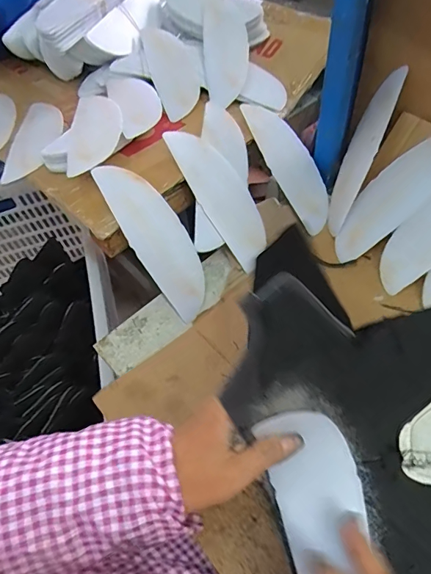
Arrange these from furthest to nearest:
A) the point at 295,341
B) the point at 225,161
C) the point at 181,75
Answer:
the point at 181,75, the point at 225,161, the point at 295,341

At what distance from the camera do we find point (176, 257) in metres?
0.513

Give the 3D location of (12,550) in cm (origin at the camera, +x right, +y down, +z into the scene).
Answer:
(-13.1, 17.0, 28.3)

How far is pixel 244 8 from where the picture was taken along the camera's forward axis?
640mm

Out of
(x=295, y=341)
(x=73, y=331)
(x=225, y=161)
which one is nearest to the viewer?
(x=295, y=341)

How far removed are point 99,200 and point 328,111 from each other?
11.46 inches

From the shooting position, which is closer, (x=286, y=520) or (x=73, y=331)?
(x=286, y=520)

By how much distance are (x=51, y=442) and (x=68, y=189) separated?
0.303m

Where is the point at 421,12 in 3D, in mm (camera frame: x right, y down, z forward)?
(212, -281, 452)

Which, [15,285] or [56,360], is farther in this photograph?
[15,285]

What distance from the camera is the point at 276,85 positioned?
66.7 cm

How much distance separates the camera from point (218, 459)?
0.959 ft

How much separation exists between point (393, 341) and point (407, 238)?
243mm

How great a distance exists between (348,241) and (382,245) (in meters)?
0.039

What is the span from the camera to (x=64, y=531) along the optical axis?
11.27 inches

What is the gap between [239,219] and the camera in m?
0.545

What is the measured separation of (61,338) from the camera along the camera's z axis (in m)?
0.715

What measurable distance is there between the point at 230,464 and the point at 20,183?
723 mm

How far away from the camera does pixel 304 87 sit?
2.027 ft

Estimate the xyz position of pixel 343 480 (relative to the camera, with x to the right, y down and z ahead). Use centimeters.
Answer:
(10.0, 15.0, 34.0)

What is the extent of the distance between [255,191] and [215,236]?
107 millimetres

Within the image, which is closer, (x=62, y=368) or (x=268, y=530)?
(x=268, y=530)

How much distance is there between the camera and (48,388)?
0.641m
